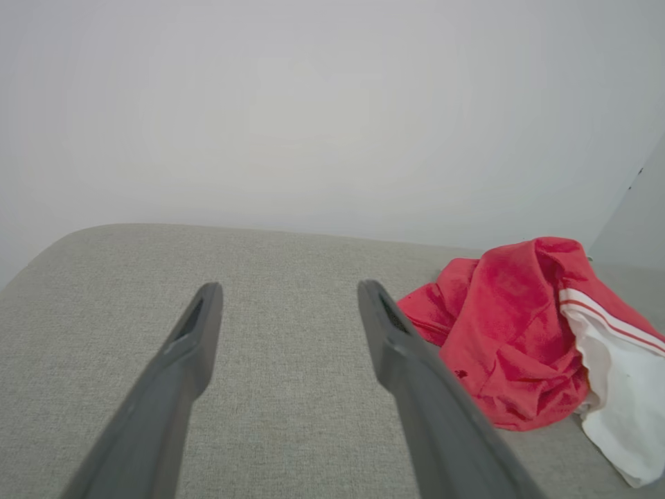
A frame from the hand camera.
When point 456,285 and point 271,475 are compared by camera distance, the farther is point 456,285.
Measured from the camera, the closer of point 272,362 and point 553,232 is point 272,362.
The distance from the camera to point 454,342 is 28.8 centimeters.
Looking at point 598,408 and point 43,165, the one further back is point 43,165.
